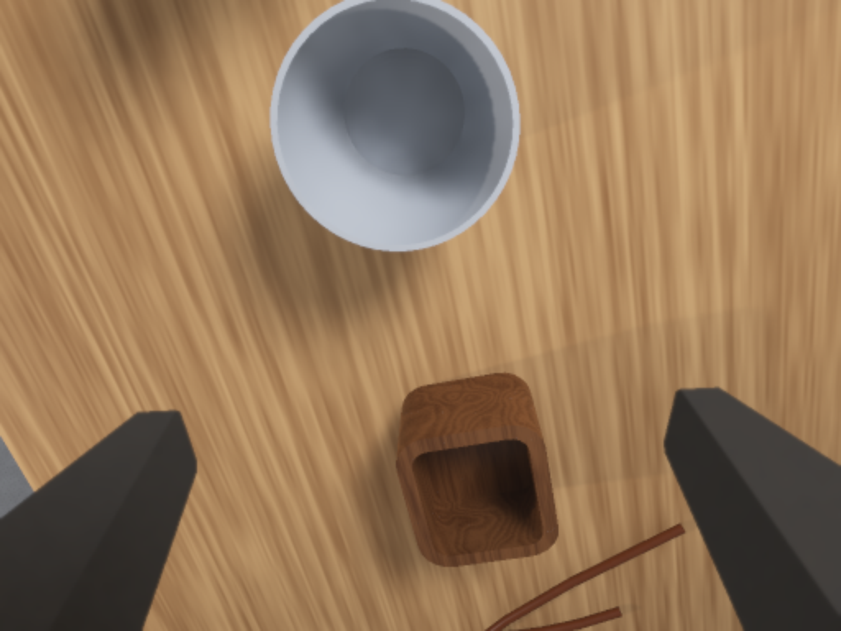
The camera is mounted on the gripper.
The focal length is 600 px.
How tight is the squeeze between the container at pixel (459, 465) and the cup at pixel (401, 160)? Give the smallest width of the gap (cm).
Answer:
8.8 centimeters
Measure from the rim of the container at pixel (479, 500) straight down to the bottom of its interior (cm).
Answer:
3.8 centimeters
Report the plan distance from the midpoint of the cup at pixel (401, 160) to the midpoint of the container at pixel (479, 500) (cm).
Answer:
16.4 centimeters
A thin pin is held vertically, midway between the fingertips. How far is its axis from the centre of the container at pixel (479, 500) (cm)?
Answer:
12.8 centimeters
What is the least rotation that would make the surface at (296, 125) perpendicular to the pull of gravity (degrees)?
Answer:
79 deg
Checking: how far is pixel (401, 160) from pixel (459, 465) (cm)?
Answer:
15.5 centimeters
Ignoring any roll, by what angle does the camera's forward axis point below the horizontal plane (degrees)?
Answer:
66 deg
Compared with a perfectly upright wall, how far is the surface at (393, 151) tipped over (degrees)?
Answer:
90 deg
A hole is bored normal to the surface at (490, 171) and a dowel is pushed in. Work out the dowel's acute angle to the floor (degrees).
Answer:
10 deg
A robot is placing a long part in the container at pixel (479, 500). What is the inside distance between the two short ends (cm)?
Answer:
6.0 centimeters
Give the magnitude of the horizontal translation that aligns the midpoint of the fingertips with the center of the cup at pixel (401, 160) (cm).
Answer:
3.6 centimeters
